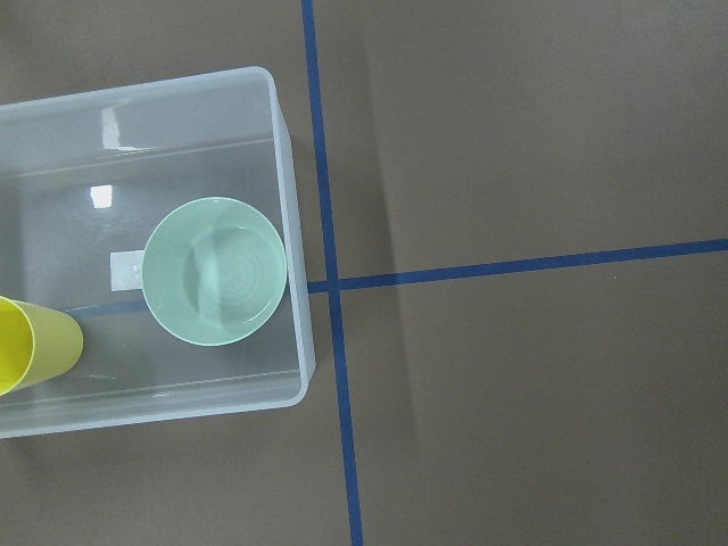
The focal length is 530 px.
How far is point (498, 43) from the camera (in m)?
0.48
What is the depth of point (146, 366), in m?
0.47
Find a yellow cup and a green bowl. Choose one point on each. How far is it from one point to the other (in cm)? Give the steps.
Yellow cup: pixel (41, 340), depth ≈ 40.5 cm
Green bowl: pixel (213, 270), depth ≈ 47.4 cm
Gap across the image ≈ 12.5 cm
Depth gap = 47.4 − 40.5 = 6.9 cm
Total distance = √(gap across the image² + depth gap²) = √(12.5² + 6.9²) = 14.3 cm
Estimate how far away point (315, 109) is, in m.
0.48
